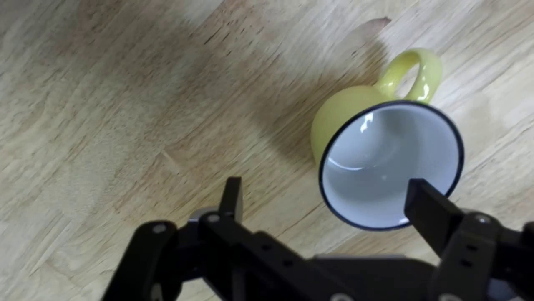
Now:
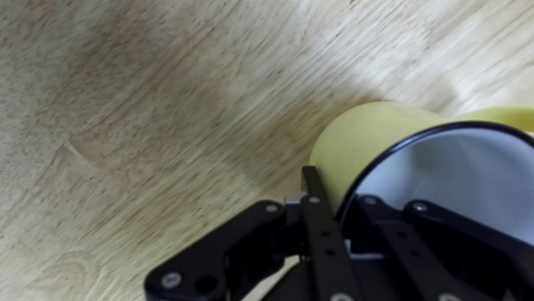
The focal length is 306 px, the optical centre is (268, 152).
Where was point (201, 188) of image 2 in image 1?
[250, 179]
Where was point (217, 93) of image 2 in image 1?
[262, 116]
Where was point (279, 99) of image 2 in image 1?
[304, 119]
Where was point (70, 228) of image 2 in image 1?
[162, 207]
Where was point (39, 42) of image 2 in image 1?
[148, 88]
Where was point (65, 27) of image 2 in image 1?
[165, 78]
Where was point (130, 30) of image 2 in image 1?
[206, 78]
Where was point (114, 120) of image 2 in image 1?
[194, 135]
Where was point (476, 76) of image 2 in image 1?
[442, 100]
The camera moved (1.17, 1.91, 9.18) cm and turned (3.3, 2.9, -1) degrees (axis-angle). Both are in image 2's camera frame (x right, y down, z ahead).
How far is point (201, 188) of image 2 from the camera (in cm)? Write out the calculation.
Same point in image 1: (250, 179)
Lens distortion: small
Corrected for the turn = (250, 179) rotated by (-3.3, -2.9, 1) degrees = (234, 197)
Parallax in x = 234 - 201 = 33 px
Pixels from centre = 234 - 268 = -34 px
Depth = (focal length × move right - pixels from centre × move ahead) / parallax = (306 × 1.17 - (-34) × 9.18) / 33 = (358.02 - (-312.12)) / 33 = 670.14 / 33 = 20.3 cm
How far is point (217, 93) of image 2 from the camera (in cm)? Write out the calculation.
Same point in image 1: (262, 116)
Lens distortion: small
Corrected for the turn = (262, 116) rotated by (-3.3, -2.9, 1) degrees = (247, 133)
Parallax in y = 133 - 93 = 40 px
Pixels from centre = 133 - 152 = -19 px
Depth = (focal length × move down - pixels from centre × move ahead) / parallax = (306 × 1.91 - (-19) × 9.18) / 40 = (584.46 - (-174.42)) / 40 = 758.88 / 40 = 19.0 cm
